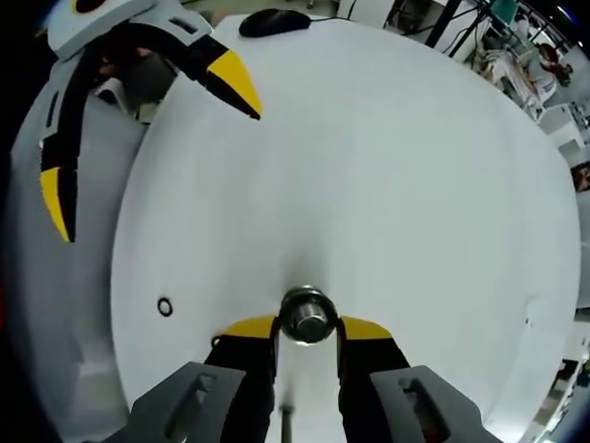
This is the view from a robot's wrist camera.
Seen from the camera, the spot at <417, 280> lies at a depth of 170 millimeters.
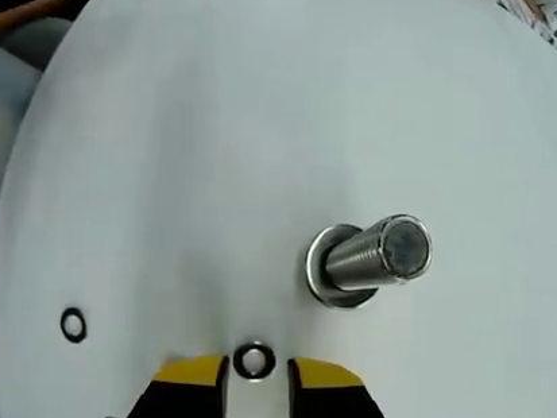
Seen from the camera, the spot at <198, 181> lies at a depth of 140 millimeters.
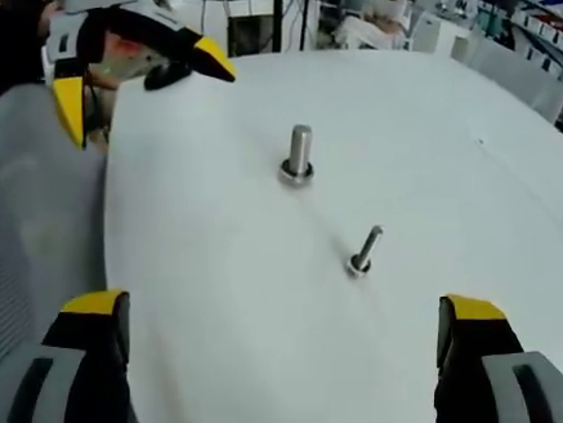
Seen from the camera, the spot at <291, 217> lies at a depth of 268 millimeters.
